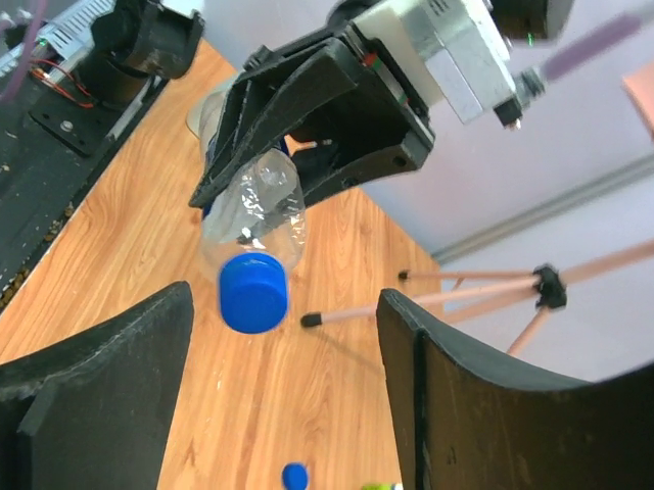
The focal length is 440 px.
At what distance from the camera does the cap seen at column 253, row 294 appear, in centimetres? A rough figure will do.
I'd say 18 cm.
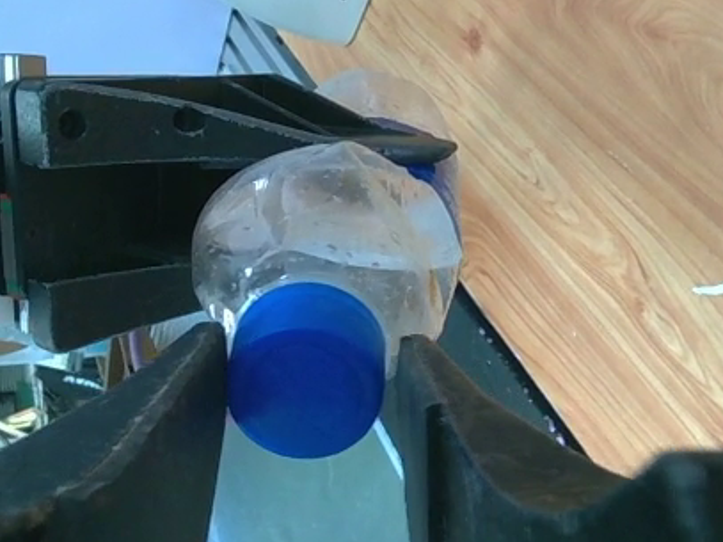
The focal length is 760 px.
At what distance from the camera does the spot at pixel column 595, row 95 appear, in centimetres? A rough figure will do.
I'd say 36 cm.
